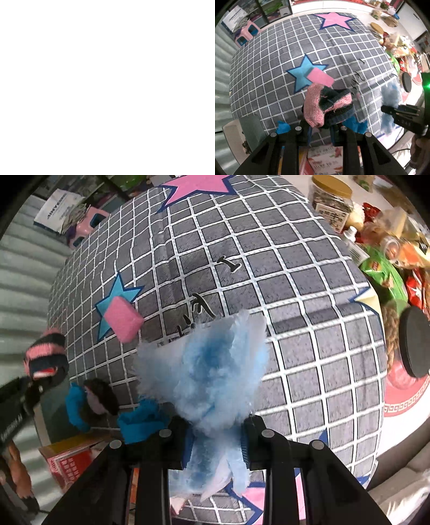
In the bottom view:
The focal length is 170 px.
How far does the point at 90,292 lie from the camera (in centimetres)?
25.4

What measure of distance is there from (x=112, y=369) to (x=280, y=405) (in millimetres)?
249

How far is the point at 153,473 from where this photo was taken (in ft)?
0.166

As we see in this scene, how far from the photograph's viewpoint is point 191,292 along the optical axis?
193 millimetres

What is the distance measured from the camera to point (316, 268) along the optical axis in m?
0.150

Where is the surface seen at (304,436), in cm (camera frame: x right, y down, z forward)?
(10.3, 9.0, 15.9)

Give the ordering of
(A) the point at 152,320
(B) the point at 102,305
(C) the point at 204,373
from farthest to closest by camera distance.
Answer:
(B) the point at 102,305 → (A) the point at 152,320 → (C) the point at 204,373

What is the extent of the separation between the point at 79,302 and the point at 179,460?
398 mm

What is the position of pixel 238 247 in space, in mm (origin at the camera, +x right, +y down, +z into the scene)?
(28, -142, 176)

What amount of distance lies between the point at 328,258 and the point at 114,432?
421mm

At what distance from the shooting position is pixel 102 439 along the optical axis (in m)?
0.220

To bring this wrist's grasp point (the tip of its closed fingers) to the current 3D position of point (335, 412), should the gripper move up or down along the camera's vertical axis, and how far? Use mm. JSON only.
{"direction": "down", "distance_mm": 24}

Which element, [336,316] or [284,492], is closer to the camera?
[284,492]

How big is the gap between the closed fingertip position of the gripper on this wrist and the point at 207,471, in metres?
0.055

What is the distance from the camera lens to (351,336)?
5.58 inches

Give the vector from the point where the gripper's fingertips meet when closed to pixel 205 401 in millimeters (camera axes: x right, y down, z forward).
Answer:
(-8, -12, -33)

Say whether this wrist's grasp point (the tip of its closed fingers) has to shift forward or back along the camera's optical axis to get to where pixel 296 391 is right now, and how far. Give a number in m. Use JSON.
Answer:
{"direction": "forward", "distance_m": 0.033}

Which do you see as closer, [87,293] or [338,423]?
[338,423]

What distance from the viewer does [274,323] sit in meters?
0.167

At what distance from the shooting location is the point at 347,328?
143mm

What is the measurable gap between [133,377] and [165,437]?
172 millimetres

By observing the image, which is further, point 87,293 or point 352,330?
point 87,293

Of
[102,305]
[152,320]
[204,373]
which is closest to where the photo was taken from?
[204,373]

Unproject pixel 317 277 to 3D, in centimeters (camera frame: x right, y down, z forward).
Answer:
(11.8, -9.5, 15.1)

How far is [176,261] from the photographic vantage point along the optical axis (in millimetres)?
199

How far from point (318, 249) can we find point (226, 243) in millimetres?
121
